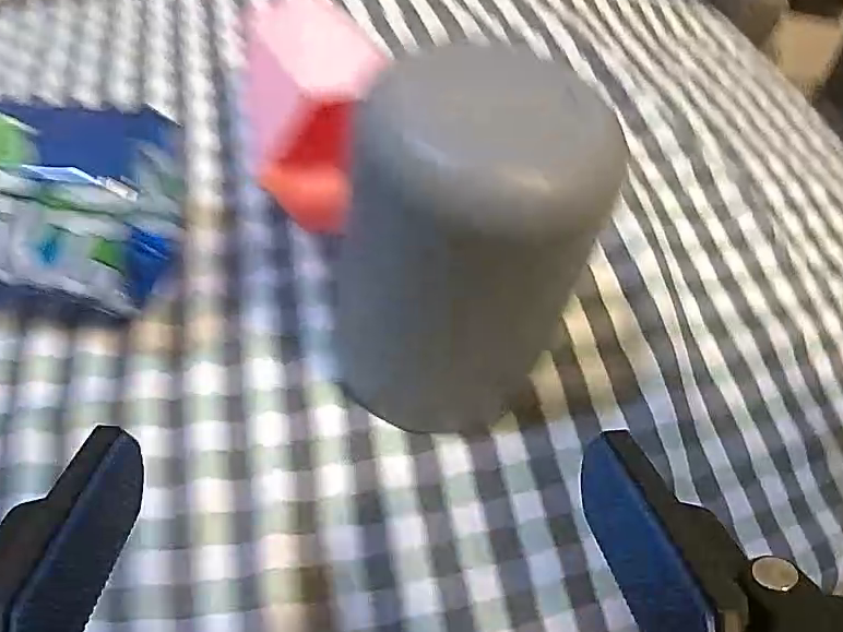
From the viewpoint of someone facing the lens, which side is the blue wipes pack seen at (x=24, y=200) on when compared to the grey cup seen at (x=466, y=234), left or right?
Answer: Right.
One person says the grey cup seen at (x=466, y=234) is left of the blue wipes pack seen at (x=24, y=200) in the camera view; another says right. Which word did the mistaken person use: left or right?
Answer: Left.
